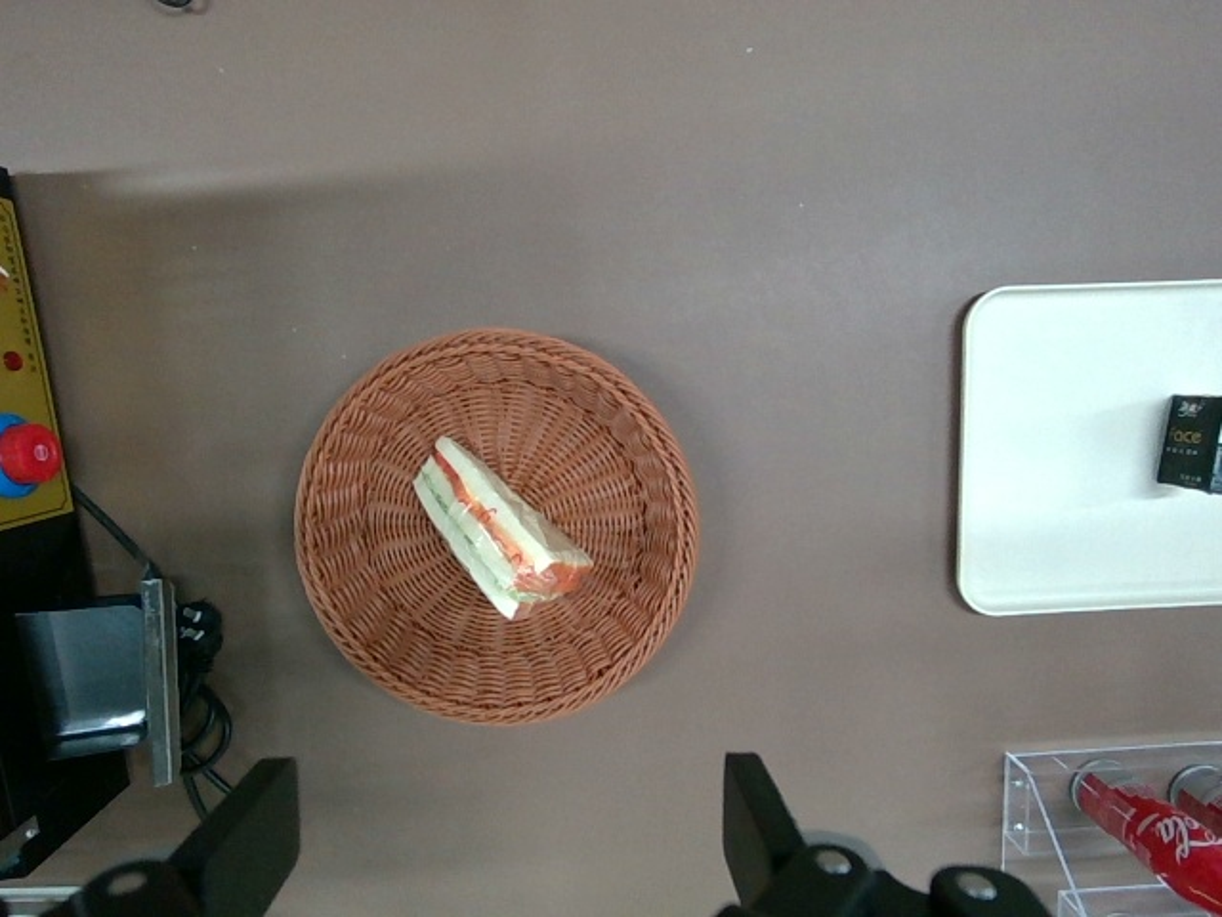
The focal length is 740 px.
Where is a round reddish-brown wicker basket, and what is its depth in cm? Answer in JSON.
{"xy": [558, 421], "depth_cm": 56.3}
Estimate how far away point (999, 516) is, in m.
0.60
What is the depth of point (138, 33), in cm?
53.5
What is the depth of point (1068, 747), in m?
0.63
